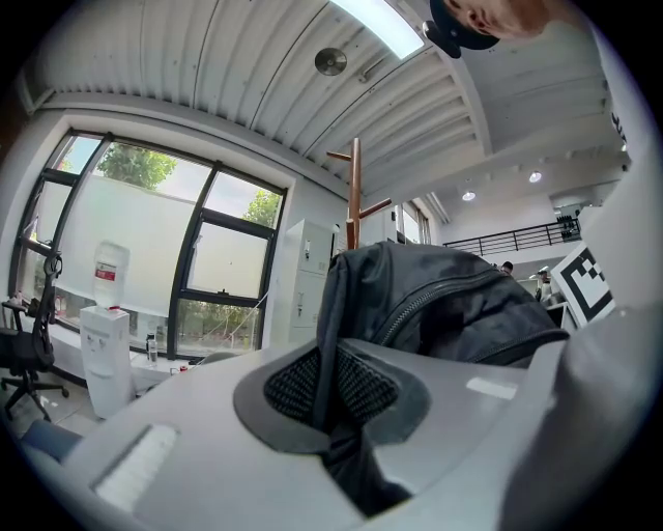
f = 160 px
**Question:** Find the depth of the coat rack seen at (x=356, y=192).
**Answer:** It's roughly 38.9 centimeters from the lens.

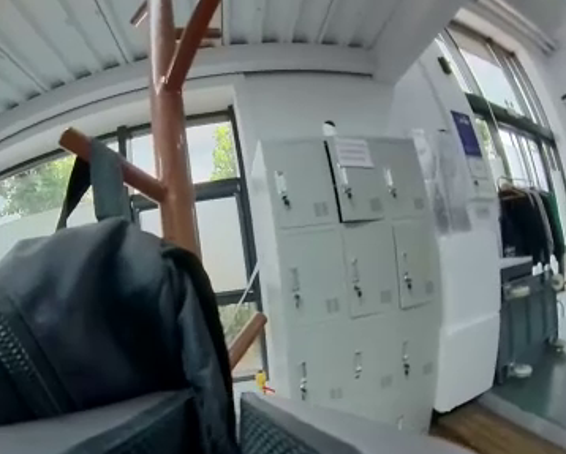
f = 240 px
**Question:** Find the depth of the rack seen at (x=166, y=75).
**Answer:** It's roughly 18.5 centimeters from the lens.

